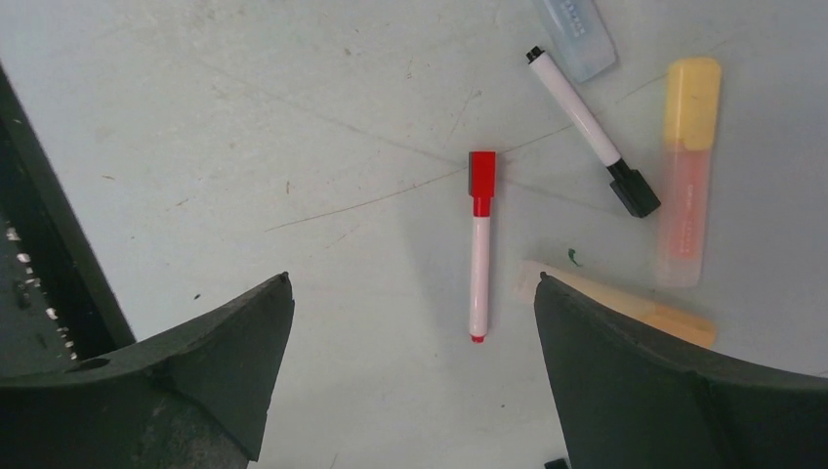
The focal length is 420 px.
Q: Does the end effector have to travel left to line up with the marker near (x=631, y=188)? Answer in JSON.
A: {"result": false}
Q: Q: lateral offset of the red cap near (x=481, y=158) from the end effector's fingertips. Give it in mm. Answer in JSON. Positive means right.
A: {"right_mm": 34}
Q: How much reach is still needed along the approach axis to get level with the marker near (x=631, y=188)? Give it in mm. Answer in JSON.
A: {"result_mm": 74}
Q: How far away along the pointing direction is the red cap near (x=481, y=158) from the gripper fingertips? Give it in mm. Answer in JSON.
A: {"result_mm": 81}
